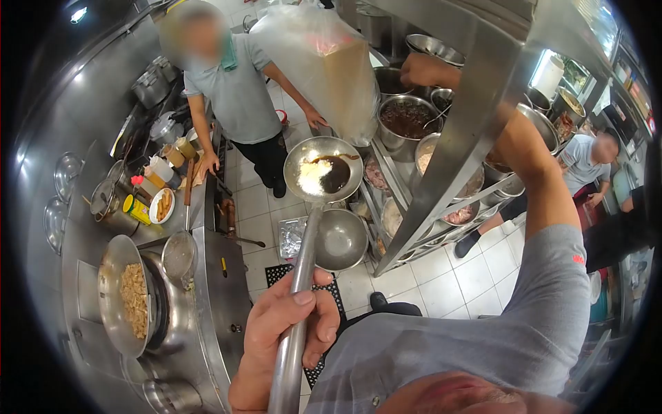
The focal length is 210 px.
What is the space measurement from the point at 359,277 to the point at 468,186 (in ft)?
3.913

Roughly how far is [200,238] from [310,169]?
2.308 feet

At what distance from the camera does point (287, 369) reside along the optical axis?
115 mm

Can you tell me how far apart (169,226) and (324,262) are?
31.94 inches

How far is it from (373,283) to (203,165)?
4.174 ft

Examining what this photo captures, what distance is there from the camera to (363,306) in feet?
4.156

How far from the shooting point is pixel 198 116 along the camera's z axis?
86.2 centimetres

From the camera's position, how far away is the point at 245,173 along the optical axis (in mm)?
1855

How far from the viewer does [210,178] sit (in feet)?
3.090

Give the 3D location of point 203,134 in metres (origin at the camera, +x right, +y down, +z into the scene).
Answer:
(-0.685, -0.265, 0.899)

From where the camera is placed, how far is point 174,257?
2.361 ft

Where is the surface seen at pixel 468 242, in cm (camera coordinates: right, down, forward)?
(99.9, 42.7, 136.8)

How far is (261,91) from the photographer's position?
0.894m

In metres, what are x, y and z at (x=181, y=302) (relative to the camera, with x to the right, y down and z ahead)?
(-0.697, 0.516, 0.639)

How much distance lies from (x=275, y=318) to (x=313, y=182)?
10.11 inches

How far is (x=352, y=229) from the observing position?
1086 millimetres

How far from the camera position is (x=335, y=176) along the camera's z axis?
1.242ft
